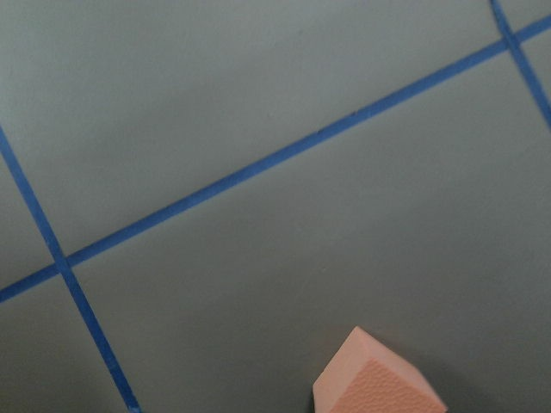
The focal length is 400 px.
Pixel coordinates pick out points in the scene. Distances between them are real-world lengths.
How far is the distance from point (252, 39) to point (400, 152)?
149 mm

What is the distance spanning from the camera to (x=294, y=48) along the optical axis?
0.319 metres

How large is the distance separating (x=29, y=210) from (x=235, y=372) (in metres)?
0.214

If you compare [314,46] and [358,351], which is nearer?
[358,351]

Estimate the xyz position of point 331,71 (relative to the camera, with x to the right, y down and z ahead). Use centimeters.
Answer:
(4.4, -10.9, 31.8)

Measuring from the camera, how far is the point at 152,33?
324 mm

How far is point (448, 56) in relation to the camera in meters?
0.314

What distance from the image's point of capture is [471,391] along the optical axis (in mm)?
313

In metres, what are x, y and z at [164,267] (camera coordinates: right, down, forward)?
(-0.091, 0.047, 0.324)

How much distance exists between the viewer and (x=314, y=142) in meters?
0.319

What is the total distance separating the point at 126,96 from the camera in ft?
1.067

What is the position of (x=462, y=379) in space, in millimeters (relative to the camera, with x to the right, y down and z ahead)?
(147, 134, 314)

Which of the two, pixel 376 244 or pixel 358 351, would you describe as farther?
pixel 376 244

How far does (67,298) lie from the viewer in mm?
328

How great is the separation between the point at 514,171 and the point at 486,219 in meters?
0.043

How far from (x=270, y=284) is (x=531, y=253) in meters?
0.205

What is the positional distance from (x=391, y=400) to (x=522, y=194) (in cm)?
18.7

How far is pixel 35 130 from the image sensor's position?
328 mm

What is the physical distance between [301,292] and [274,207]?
0.071 m

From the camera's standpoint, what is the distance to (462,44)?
1.028ft
